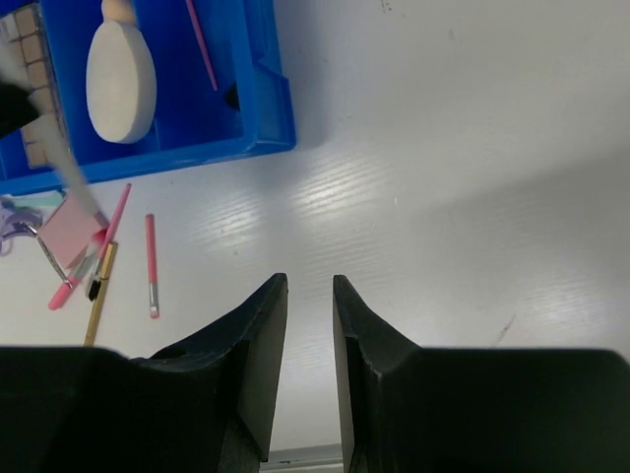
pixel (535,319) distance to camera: 11.2 in.
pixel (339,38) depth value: 11.5 in.
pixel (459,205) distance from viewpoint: 11.3 in.
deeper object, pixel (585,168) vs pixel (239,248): Pixel (239,248).
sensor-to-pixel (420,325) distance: 12.2 in.
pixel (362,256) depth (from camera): 12.4 in.
